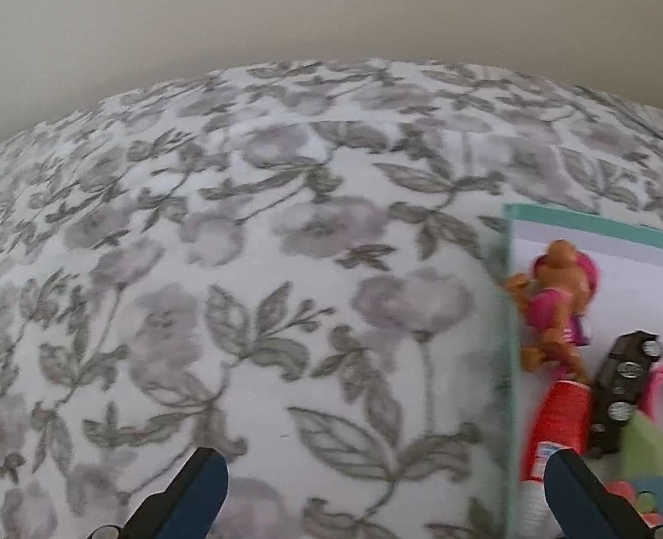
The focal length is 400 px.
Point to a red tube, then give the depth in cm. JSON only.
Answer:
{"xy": [556, 426], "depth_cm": 15.1}

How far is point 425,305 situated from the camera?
8.85 inches

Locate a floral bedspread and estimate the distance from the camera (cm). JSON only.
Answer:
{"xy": [188, 296], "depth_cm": 25.3}

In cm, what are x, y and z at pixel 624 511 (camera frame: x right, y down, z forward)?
(6.3, 5.0, 5.7)

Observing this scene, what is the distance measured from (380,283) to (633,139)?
32.7cm

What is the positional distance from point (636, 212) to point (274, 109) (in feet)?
1.138

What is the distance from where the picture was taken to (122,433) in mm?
200

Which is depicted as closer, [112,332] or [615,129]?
[112,332]

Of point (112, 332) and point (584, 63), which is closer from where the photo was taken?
point (112, 332)

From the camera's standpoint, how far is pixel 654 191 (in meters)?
0.259

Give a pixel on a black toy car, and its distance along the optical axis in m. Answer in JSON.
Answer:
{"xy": [621, 383], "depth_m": 0.146}

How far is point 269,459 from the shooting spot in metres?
0.183

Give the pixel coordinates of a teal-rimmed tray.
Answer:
[507,296]

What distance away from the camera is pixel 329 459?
17.9 cm

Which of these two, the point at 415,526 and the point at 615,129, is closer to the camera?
the point at 415,526

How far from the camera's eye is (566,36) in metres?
0.378

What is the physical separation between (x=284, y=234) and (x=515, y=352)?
169mm

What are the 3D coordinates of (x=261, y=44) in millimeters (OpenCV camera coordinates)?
(-101, -306, 476)

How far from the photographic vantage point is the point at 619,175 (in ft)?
0.883

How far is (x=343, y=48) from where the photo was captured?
465 mm

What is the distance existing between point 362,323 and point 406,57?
39.0 centimetres
